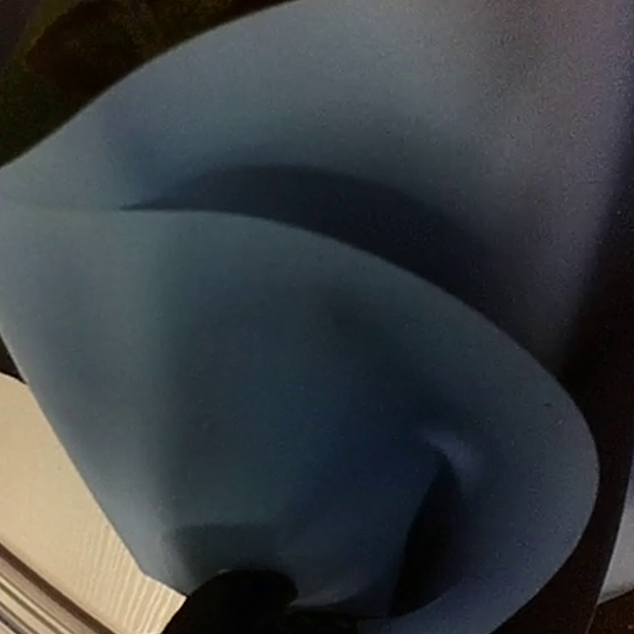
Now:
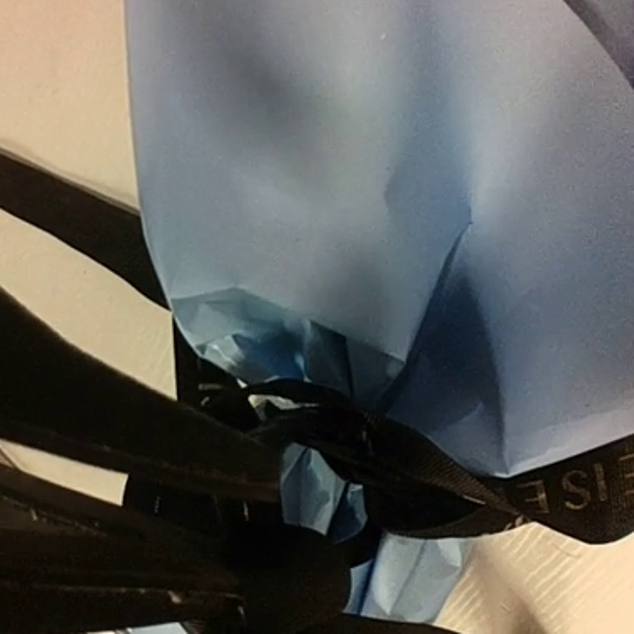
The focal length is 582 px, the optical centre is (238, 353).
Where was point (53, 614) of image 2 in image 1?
on the gripper
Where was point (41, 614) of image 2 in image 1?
on the gripper
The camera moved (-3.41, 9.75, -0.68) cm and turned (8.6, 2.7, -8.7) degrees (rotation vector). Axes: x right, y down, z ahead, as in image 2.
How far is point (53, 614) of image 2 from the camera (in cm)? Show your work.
Same point in image 1: it moves with the camera, so can't triangulate
Estimated depth ~ 6.2 cm
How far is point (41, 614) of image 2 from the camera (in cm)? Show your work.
Same point in image 1: it moves with the camera, so can't triangulate
Estimated depth ~ 6.1 cm
